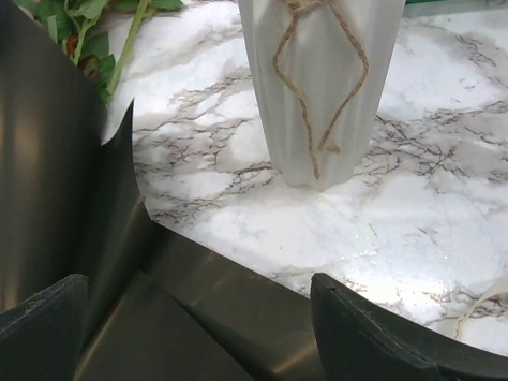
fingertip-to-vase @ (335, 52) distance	12 cm
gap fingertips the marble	26 cm
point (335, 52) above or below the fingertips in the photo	above
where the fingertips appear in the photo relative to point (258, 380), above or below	above
